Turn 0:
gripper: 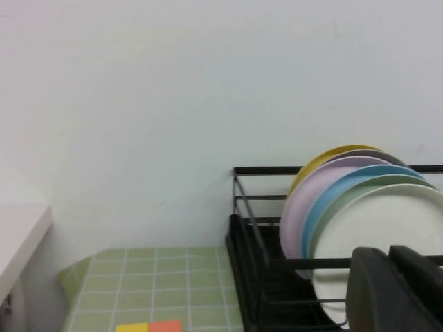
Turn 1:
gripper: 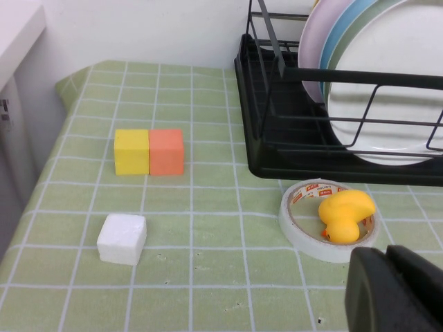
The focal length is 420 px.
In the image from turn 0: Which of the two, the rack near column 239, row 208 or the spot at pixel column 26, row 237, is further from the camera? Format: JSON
{"result": "rack near column 239, row 208"}
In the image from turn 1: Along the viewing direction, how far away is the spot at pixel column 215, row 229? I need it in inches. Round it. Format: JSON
{"result_in": 16}
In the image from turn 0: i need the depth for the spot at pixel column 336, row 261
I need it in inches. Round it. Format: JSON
{"result_in": 17}
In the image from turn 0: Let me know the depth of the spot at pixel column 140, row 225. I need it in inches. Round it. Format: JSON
{"result_in": 29}
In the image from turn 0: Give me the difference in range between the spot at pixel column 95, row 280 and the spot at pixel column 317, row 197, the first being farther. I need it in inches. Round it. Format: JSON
{"result_in": 5}
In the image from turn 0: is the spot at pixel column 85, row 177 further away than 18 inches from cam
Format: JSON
{"result": true}
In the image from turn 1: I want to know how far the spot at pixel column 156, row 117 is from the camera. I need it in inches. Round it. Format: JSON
{"result_in": 22}
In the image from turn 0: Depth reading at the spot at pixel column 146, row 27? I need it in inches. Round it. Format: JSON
{"result_in": 25}
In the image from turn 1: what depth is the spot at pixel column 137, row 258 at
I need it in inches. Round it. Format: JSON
{"result_in": 15}
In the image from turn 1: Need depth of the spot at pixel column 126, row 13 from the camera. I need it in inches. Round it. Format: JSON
{"result_in": 26}
